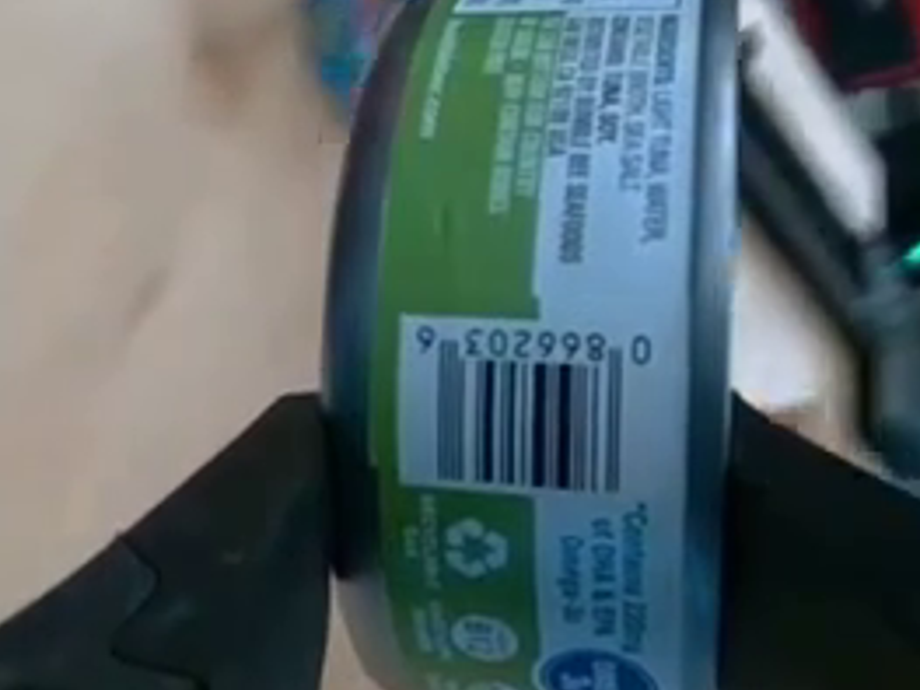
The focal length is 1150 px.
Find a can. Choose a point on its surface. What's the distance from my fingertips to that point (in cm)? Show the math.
Where the fingertips would meet: at (485, 468), depth ~ 10.9 cm
Can: at (536, 187), depth ~ 9.6 cm
Ahead = object depth - fingertip depth = 9.6 - 10.9 = -1.3 cm
Right of the fingertips ~ 0.3 cm
Down from the fingertips ~ -2.6 cm
Distance = sqrt(ahead**2 + right**2 + down**2) = sqrt((-1.3)**2 + 0.3**2 + (-2.6)**2) = 2.9 cm
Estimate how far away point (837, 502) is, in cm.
8.0
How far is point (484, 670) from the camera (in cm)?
10.2
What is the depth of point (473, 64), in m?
0.10
